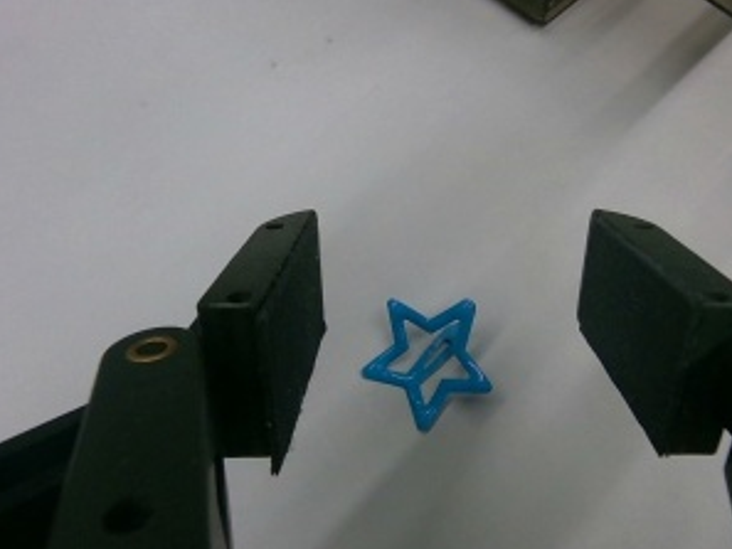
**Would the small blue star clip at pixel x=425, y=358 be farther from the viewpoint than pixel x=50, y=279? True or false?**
False.

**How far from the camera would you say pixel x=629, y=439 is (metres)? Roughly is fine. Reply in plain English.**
The z-distance from the camera to pixel x=629, y=439 is 0.12 metres.

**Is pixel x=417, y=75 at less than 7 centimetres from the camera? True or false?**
False.

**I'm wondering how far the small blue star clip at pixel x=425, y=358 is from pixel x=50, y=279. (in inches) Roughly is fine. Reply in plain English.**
The distance of pixel x=50, y=279 from the small blue star clip at pixel x=425, y=358 is about 4 inches.

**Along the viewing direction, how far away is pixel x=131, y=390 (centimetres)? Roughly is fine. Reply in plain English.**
The distance from the camera to pixel x=131, y=390 is 7 centimetres.

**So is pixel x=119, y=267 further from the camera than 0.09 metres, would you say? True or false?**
True.

